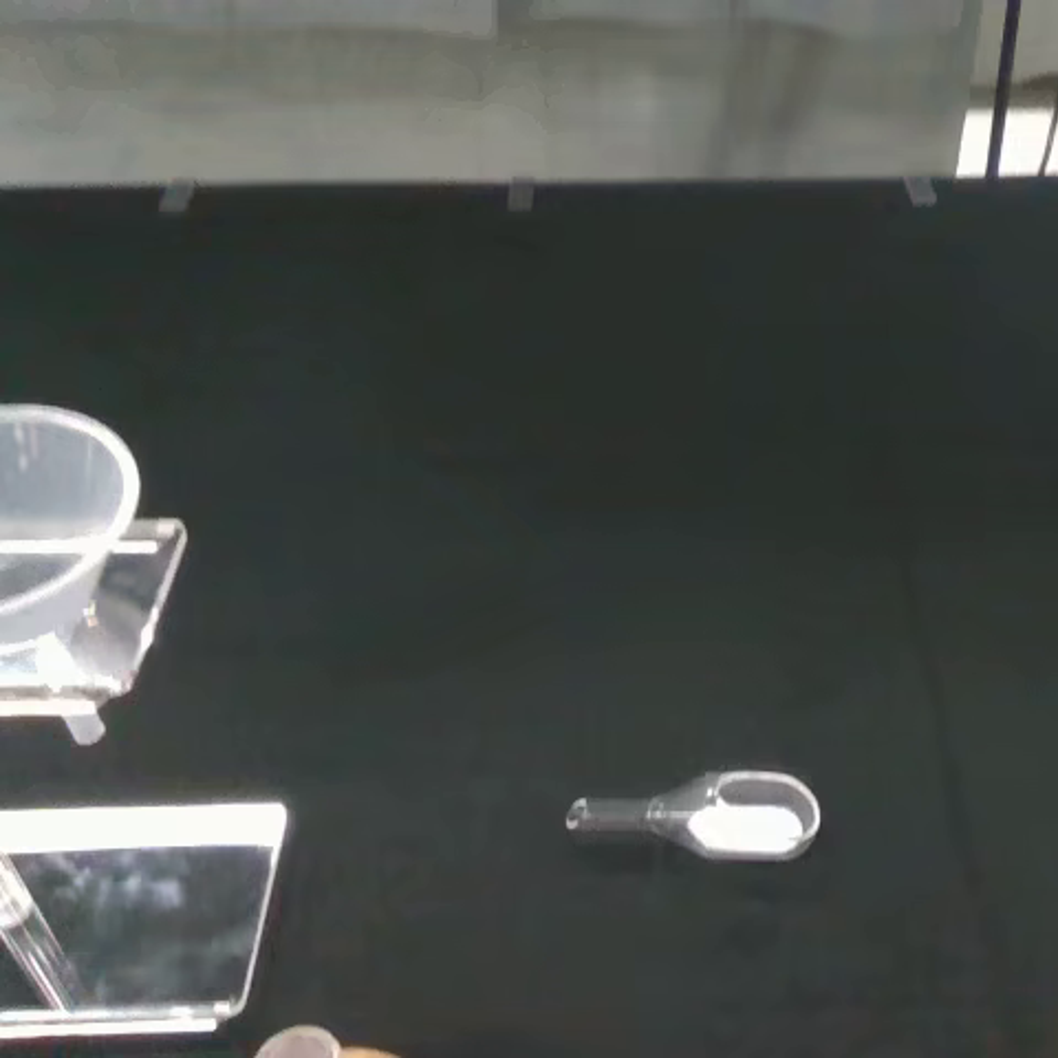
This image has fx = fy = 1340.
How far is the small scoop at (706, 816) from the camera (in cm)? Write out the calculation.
Physical size ≈ 10.6 cm
Edges: (567, 816), (818, 816)
Size in the image = 818 - 567 = 251 px
Depth = focal length * physical size / size in the image = 1340 * 10.6 / 251 = 56.6 cm
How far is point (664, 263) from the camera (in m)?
0.919
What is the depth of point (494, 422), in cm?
78.1
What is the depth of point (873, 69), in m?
1.048
